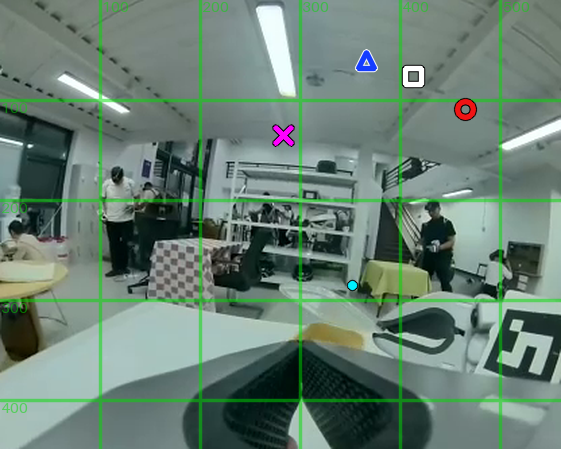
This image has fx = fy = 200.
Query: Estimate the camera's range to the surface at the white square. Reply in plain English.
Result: From the viewpoint of this photo, the surface at the white square is 6.0ft away.
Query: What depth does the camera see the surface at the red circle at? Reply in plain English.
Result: The image puts the surface at the red circle at a depth of 6.6ft.
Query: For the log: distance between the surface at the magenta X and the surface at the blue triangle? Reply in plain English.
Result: The surface at the magenta X and the surface at the blue triangle sit about 7.1ft from each other.
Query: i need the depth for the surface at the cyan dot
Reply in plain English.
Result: The range from the camera to the surface at the cyan dot is 10.7ft.
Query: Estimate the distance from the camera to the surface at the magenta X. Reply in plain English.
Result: The range from the camera to the surface at the magenta X is 12.5ft.
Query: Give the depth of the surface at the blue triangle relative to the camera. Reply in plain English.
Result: Along the camera's viewing axis, the surface at the blue triangle is 6.0ft out.
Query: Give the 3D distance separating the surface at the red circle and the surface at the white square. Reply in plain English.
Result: Measured point to point, the surface at the red circle and the surface at the white square are 3.5ft apart.
